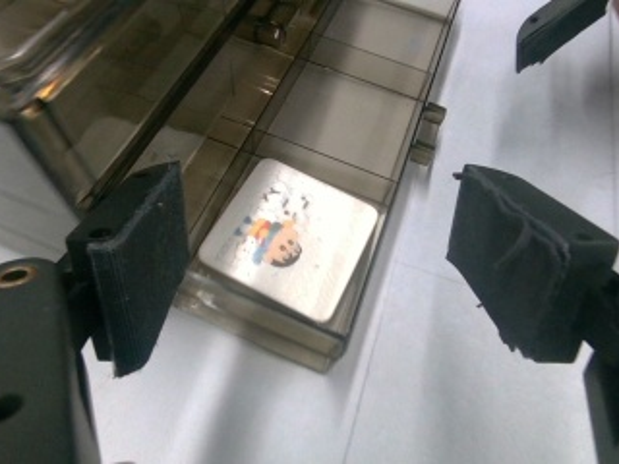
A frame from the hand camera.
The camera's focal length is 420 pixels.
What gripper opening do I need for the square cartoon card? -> Maybe 5.6 cm.
